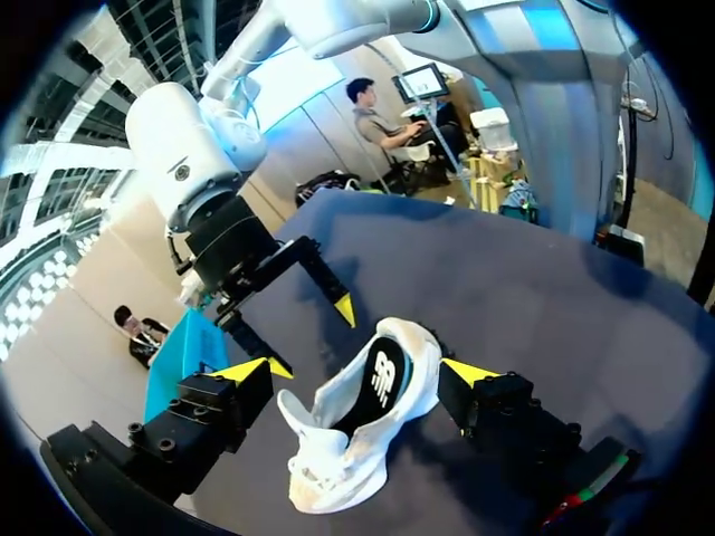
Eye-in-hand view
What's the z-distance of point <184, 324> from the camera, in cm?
That's 59.3 centimetres.
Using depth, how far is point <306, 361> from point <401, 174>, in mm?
Close to 2110 millimetres.
